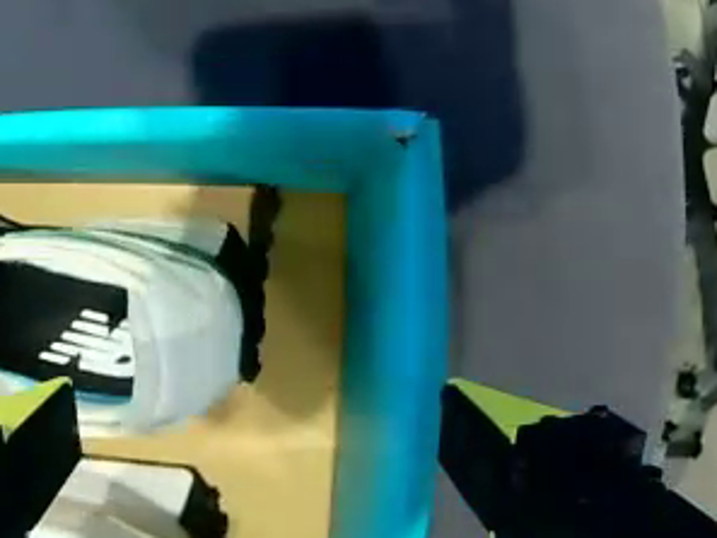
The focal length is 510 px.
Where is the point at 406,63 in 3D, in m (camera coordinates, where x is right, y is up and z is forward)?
(0.029, 0.109, 0.260)

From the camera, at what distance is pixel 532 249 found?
28.3cm

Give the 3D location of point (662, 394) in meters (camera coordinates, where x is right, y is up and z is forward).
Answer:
(0.223, -0.096, 0.316)

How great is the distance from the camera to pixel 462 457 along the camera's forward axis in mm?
103

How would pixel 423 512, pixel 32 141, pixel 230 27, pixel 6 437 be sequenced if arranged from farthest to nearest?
pixel 230 27 > pixel 423 512 > pixel 32 141 > pixel 6 437

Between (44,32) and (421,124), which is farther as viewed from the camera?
(44,32)

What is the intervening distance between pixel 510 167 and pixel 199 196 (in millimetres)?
171

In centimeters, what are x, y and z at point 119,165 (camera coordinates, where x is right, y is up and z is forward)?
(-8.5, 3.6, 16.5)

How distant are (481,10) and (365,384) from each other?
215 mm

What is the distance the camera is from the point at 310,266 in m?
0.26

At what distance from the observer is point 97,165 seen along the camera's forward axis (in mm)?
165

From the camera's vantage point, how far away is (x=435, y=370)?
131mm

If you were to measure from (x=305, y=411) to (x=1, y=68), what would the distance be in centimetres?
26.3

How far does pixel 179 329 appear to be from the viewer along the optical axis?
5.80 inches

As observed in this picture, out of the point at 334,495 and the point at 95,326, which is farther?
the point at 334,495

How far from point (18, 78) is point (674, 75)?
42.6 cm

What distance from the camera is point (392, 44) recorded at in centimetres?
25.8

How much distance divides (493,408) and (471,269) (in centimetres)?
18.7

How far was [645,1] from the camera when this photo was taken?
28.3cm

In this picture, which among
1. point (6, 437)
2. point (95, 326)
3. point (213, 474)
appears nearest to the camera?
point (6, 437)

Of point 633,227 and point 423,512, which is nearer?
point 423,512

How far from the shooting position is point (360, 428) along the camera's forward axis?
203mm

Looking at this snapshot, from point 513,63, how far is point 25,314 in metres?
0.29
